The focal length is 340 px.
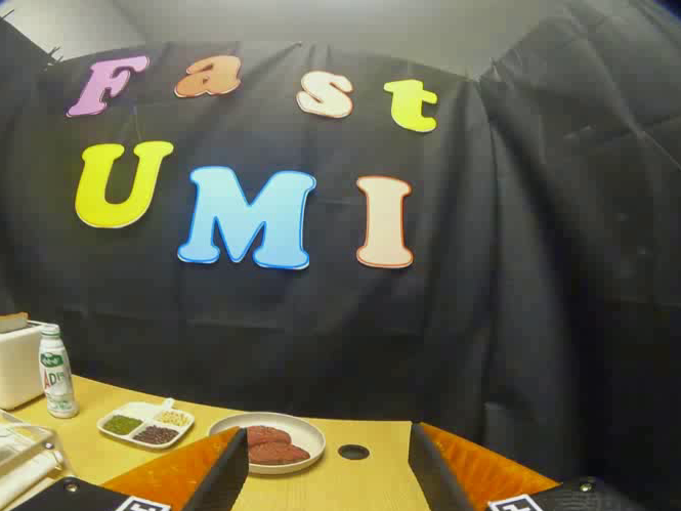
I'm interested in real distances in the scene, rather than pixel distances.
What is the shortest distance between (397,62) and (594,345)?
1248mm

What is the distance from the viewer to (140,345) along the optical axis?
0.734m

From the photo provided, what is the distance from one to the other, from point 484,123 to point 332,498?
1.254 metres

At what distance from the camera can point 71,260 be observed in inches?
29.05

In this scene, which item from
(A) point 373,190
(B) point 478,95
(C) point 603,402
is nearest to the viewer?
(C) point 603,402

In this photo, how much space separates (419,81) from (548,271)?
89.5 centimetres

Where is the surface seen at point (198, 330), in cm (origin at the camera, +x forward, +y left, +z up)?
(77.6, 36.2, -20.8)

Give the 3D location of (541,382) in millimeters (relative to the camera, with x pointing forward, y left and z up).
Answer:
(644, -487, -328)

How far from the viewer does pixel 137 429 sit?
0.378 m

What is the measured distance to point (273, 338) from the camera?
0.811 metres

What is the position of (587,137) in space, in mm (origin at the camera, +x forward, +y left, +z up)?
(659, -647, 391)

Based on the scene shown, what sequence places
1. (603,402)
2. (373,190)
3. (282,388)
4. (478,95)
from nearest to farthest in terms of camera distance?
(603,402), (282,388), (373,190), (478,95)

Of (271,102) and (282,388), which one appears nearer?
(282,388)

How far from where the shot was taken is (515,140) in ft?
3.004

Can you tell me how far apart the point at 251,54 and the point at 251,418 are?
4.272 ft

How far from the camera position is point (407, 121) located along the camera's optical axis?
3.381ft

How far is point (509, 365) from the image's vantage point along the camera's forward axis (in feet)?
2.481

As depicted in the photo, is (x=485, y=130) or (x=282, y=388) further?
(x=485, y=130)

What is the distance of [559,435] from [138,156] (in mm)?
1409

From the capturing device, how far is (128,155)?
84.5cm

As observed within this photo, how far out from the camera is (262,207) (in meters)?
0.885

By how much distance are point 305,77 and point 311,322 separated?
3.048 feet

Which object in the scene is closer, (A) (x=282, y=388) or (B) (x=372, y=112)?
(A) (x=282, y=388)
